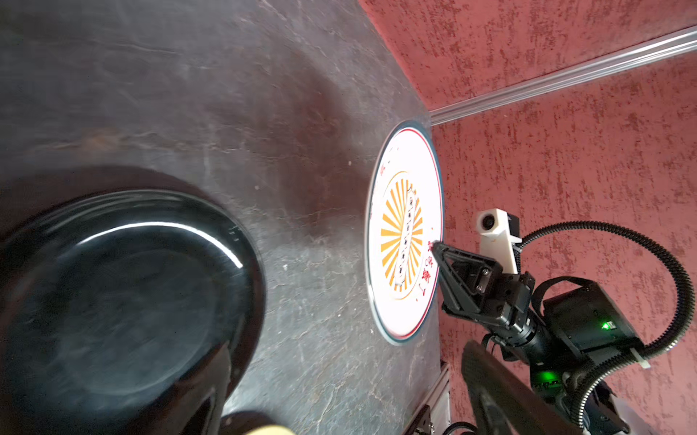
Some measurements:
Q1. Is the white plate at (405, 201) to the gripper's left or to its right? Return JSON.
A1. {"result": "right"}

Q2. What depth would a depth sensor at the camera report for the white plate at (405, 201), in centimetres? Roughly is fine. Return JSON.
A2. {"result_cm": 23}

